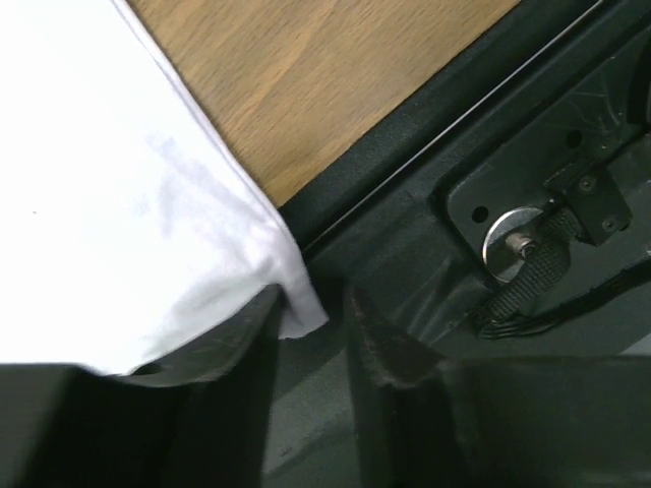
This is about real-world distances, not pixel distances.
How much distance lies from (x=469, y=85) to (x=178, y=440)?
0.137 meters

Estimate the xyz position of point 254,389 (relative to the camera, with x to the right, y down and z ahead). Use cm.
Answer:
(-1.8, 3.4, 9.7)

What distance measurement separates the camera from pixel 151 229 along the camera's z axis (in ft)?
0.453

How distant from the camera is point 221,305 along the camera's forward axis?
0.491ft

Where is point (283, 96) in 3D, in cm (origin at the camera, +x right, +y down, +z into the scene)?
(-1.5, -5.0, 12.9)

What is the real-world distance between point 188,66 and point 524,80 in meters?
0.112

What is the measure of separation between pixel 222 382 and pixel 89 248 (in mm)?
99

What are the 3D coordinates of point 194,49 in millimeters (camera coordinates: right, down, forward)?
(-41, -62, 122)

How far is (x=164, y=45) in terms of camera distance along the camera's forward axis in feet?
0.396

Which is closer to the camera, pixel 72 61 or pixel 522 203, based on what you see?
pixel 72 61

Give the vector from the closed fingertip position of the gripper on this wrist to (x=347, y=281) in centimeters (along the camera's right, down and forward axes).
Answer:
(1.3, -0.4, 0.5)

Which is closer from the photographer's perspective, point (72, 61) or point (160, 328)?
point (72, 61)

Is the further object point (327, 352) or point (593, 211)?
point (327, 352)

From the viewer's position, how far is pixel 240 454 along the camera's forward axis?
3.22 inches

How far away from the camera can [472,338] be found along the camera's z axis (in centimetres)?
16.5

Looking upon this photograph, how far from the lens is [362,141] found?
0.138m

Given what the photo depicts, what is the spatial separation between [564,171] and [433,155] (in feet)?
0.150

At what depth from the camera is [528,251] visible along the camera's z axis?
0.142 metres

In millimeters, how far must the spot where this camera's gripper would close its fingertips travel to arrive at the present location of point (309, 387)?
45

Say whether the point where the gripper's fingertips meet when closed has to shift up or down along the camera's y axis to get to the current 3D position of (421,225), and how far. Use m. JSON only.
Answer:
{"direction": "up", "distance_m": 0.025}

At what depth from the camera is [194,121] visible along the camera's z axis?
12.7 centimetres

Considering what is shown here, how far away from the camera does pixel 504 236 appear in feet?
0.480

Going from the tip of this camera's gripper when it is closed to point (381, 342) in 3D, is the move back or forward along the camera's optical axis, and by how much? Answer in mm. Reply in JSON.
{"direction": "back", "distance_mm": 62}

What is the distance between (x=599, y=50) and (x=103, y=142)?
0.169 m

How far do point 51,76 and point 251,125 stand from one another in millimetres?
61
